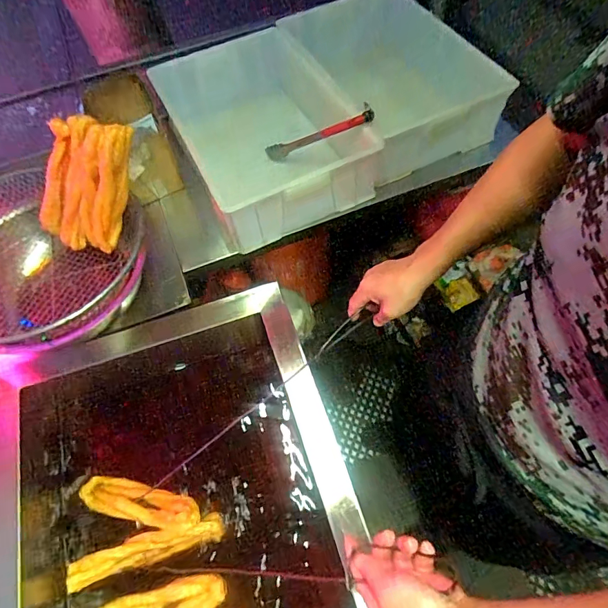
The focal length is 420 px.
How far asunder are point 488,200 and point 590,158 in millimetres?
219

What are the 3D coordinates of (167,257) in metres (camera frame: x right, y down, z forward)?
(-0.255, -0.087, 0.787)

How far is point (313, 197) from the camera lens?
818 mm

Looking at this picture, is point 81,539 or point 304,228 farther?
point 304,228

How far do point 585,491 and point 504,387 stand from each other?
9.9cm

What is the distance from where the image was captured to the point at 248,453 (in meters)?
0.769

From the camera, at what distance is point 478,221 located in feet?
1.704

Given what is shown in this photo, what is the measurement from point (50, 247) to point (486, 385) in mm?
799

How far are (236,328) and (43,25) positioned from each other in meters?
0.685

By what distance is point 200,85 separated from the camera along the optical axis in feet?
2.937

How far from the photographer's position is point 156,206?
0.924 m

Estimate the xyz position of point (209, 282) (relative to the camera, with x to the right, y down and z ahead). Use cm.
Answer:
(-19.4, -4.5, 86.7)

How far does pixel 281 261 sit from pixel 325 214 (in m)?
0.140

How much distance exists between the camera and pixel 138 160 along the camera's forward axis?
2.690 ft

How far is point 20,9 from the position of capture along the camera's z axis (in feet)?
2.448

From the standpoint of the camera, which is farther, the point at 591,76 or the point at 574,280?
the point at 591,76

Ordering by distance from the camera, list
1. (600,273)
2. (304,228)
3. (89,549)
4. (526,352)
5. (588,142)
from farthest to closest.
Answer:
(304,228) → (89,549) → (526,352) → (588,142) → (600,273)

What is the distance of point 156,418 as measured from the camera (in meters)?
0.779

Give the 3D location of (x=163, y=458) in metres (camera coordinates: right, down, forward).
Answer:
(-0.260, 0.285, 0.779)

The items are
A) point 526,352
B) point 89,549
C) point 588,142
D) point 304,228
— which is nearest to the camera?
point 588,142

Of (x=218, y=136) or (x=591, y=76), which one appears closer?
(x=591, y=76)

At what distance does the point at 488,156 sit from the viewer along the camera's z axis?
935 millimetres

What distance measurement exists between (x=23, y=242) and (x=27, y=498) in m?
0.457
